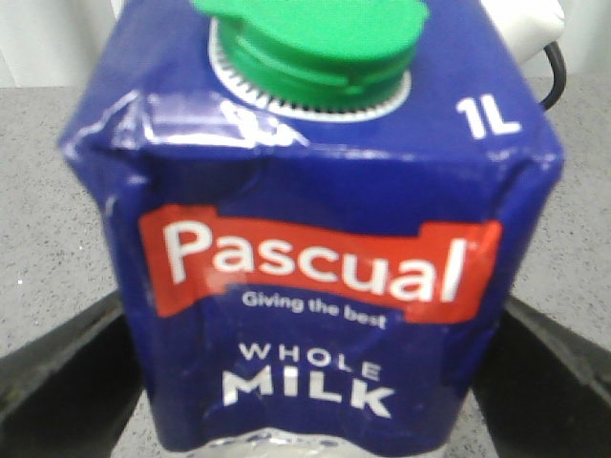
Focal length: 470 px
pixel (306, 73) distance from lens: 6 cm
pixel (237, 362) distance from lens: 9 cm
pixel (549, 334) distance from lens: 9 cm
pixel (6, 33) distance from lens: 46 cm
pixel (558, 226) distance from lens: 34 cm
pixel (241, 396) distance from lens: 10 cm
